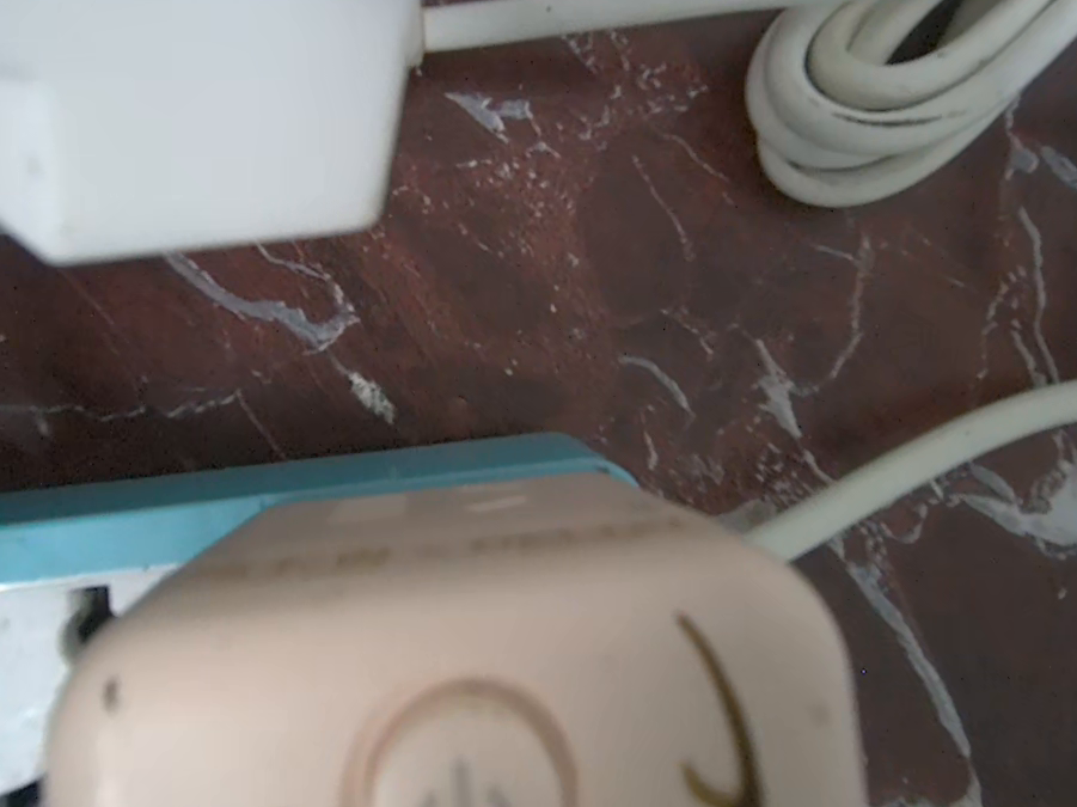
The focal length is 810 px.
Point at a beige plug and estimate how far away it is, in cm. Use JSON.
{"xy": [458, 745], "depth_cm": 5.2}
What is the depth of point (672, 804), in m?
0.05
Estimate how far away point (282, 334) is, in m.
0.15
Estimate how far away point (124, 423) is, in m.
0.15
